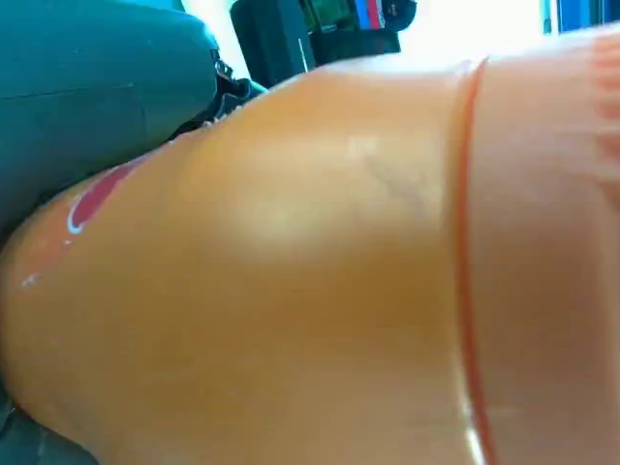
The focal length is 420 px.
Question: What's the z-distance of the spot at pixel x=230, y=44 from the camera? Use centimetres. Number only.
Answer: 73.5

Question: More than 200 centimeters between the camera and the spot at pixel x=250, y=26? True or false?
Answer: false

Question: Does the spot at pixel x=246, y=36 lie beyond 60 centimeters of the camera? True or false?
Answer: true

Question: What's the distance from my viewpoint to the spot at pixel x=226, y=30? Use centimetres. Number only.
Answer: 72.9

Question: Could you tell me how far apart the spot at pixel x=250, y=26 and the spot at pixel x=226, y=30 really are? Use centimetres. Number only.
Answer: 10.3

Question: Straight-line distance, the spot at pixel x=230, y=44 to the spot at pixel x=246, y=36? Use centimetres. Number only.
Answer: 9.5

